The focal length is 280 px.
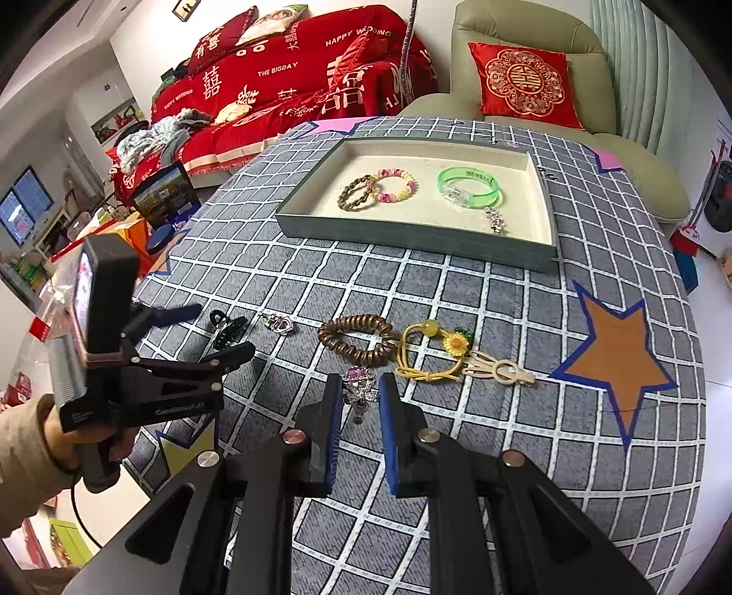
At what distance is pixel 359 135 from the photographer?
1.514 feet

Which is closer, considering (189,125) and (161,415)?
(161,415)

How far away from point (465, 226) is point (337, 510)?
0.917 feet

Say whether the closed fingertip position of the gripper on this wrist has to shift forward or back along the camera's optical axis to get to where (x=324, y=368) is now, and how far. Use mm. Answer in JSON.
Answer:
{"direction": "forward", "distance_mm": 86}

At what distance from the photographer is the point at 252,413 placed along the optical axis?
0.20m

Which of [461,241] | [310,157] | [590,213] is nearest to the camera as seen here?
[461,241]

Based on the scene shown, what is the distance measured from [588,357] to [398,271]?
18.8cm

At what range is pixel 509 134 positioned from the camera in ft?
1.29

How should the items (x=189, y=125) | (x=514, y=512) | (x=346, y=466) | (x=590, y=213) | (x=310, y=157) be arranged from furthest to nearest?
(x=189, y=125) > (x=310, y=157) > (x=590, y=213) > (x=346, y=466) > (x=514, y=512)

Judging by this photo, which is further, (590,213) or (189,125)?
(189,125)

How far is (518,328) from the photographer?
19.9 cm

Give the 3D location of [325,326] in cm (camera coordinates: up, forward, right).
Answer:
(-1.1, 22.1, -2.6)

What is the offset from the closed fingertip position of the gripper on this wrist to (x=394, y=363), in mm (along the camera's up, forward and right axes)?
(-1, 77, 25)

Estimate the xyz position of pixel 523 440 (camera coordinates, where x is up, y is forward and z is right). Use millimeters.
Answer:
(-87, 154, 112)

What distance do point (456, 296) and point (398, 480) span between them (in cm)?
18.7

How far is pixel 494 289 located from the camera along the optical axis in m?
0.22

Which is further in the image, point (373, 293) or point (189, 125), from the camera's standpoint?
point (189, 125)

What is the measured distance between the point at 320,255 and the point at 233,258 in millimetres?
118

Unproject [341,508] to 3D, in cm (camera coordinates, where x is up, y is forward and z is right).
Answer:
(-13.0, 15.5, -1.2)

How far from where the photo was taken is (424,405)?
0.608 ft

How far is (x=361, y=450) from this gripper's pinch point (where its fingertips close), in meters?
0.07

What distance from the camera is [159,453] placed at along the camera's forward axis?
193 millimetres

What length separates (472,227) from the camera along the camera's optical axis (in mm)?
266

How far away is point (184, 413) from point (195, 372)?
1.33 inches

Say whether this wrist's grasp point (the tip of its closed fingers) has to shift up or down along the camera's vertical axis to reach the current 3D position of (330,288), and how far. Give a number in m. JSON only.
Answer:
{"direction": "up", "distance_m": 0.059}

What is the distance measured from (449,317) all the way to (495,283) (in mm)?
57

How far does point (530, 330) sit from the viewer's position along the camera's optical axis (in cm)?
19.6
